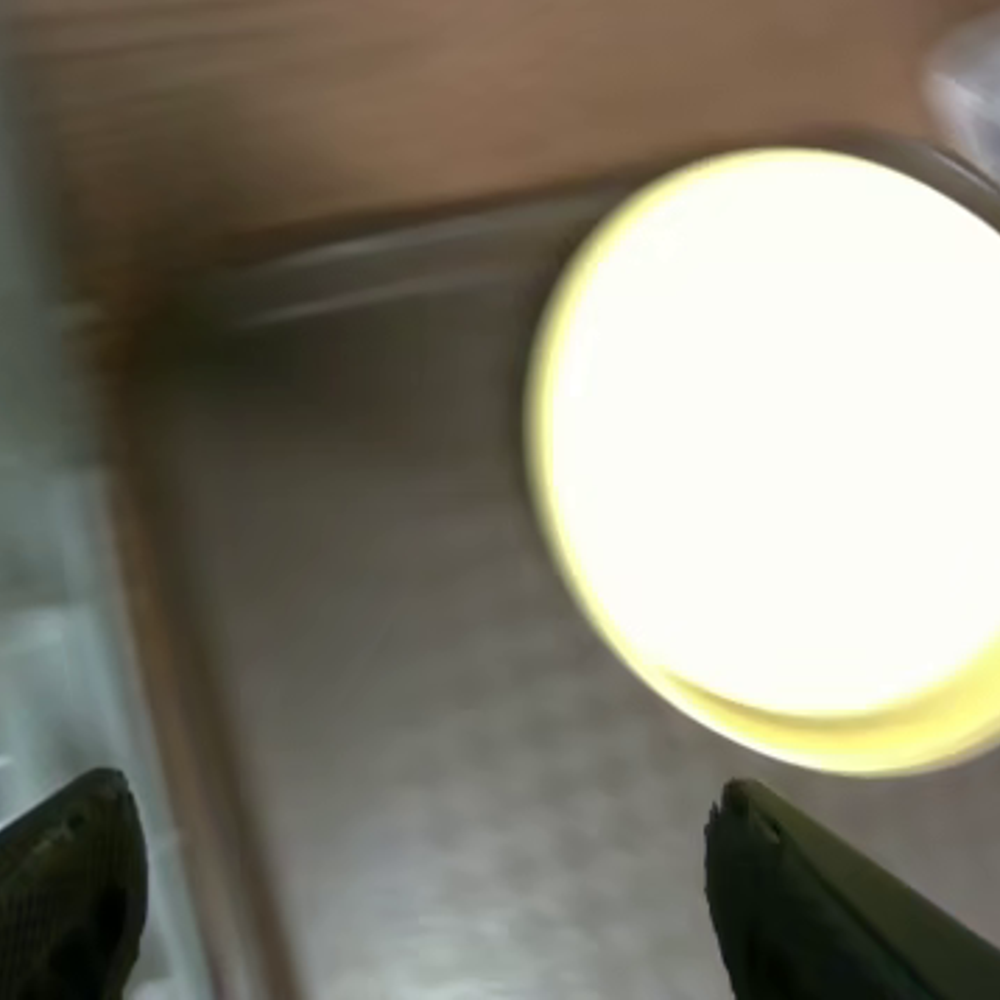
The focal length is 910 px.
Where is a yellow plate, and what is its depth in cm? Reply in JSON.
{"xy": [825, 437], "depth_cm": 29.0}
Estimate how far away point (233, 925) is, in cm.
23.8
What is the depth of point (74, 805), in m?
0.083
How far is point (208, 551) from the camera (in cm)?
25.7
